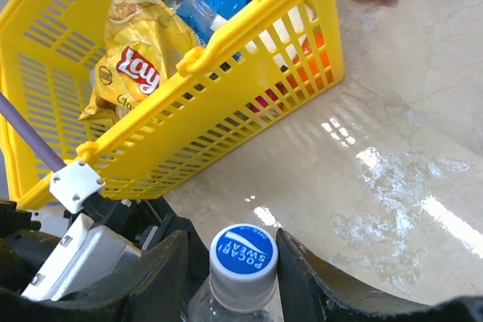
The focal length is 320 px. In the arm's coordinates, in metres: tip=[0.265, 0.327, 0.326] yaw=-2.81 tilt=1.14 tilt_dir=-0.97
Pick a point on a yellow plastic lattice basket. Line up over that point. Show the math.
Yellow plastic lattice basket: pixel (221, 98)
Going straight down, the gripper lands at: (229, 235)
Gap right in the picture ≈ -0.097 m
Gap up in the picture ≈ 0.167 m
Picture right, in the arm's axes = (cos(yaw), sin(yaw)) = (cos(-2.81), sin(-2.81)) = (-0.946, -0.326)
Picture up, in the arm's axes = (-sin(yaw), cos(yaw)) = (0.326, -0.946)
Move = gap right * picture right + gap up * picture up = -0.097 * (-0.946, -0.326) + 0.167 * (0.326, -0.946) = (0.146, -0.126) m
Target = tip + move = (0.265, 0.327) + (0.146, -0.126) = (0.411, 0.201) m
Length of the move = sqrt(0.146^2 + (-0.126)^2) = 0.193 m
Already lined up (within 0.02 m)? 0.193 >= 0.02, so no
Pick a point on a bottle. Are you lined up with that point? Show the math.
Bottle: pixel (236, 317)
Going straight down, the gripper lands at: (229, 235)
Gap right in the picture ≈ -0.004 m
Gap up in the picture ≈ -0.039 m
Picture right, in the arm's axes = (cos(yaw), sin(yaw)) = (cos(-2.81), sin(-2.81)) = (-0.946, -0.326)
Picture up, in the arm's axes = (-sin(yaw), cos(yaw)) = (0.326, -0.946)
Move = gap right * picture right + gap up * picture up = -0.004 * (-0.946, -0.326) + (-0.039) * (0.326, -0.946) = (-0.009, 0.038) m
Target = tip + move = (0.265, 0.327) + (-0.009, 0.038) = (0.256, 0.365) m
Length of the move = sqrt((-0.009)^2 + 0.038^2) = 0.039 m
Lined up (within 0.02 m)? 0.039 >= 0.02, so no
